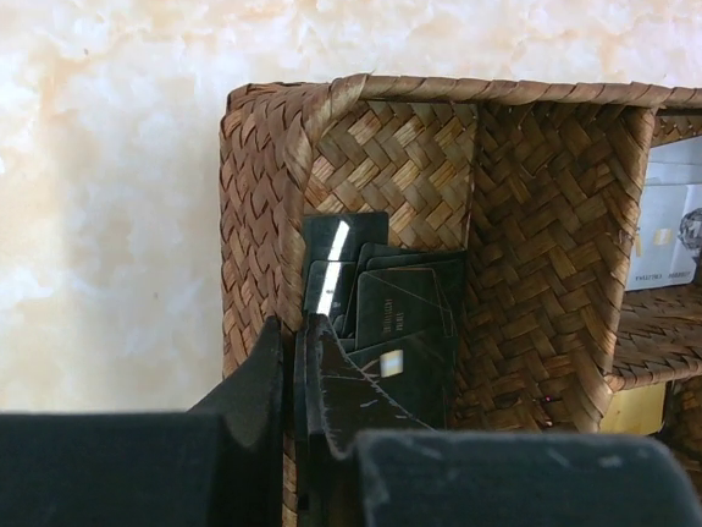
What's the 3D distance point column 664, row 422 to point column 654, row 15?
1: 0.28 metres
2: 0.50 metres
1
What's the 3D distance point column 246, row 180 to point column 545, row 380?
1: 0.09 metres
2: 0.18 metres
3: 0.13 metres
3
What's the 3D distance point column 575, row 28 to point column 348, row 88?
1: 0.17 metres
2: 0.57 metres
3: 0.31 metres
3
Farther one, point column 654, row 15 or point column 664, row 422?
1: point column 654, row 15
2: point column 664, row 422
1
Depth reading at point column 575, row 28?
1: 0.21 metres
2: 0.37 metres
2
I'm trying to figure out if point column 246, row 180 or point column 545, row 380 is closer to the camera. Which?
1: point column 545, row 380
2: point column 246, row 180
2
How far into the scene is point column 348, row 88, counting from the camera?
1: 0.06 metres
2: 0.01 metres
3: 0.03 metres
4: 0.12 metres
4
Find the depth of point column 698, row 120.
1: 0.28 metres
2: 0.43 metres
1
